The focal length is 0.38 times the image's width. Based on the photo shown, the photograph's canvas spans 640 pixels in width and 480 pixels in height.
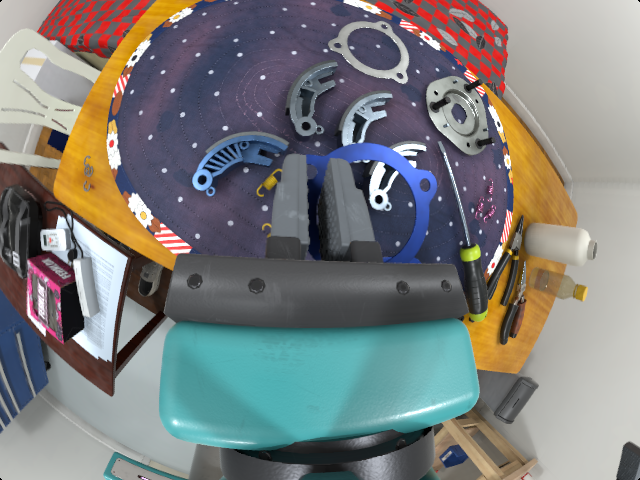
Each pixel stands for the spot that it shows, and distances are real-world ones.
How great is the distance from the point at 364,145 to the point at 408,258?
79mm

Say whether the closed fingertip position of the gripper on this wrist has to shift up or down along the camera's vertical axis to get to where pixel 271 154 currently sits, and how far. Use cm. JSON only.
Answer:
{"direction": "up", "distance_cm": 4.9}

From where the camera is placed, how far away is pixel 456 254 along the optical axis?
10.32 inches

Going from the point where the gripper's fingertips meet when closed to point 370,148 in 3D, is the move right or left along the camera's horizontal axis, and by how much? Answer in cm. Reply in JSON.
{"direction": "right", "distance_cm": 3.5}

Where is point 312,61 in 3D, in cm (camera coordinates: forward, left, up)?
(20.3, 0.8, 18.7)

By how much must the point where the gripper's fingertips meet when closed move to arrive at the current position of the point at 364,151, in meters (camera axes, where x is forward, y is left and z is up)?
(0.010, -0.031, 0.023)

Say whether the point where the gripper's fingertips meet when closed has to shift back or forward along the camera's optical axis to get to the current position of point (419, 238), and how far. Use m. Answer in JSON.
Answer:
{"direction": "forward", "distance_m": 0.026}

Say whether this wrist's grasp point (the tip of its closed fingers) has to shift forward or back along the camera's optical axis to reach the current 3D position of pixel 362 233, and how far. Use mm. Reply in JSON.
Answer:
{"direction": "back", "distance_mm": 40}

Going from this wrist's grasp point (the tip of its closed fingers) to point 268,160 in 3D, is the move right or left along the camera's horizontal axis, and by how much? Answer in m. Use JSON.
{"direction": "left", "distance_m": 0.041}

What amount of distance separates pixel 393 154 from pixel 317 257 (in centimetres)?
8.1

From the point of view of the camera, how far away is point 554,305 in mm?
1165

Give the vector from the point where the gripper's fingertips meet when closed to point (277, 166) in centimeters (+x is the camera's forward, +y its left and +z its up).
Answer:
(8.6, 3.5, 3.8)

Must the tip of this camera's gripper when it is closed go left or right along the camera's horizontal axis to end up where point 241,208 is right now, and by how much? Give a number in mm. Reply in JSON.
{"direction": "left", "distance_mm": 69}

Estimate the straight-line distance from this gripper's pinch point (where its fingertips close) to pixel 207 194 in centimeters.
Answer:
11.2

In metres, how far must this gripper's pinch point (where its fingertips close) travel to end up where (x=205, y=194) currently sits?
0.130

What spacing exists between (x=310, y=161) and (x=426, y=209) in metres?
0.083

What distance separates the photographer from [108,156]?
17.8 cm

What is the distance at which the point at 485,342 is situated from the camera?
11.98 inches

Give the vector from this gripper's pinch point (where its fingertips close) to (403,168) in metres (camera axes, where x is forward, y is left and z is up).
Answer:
(0.016, -0.058, 0.016)

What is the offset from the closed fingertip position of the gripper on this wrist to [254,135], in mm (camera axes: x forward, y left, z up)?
(59, 52, 59)
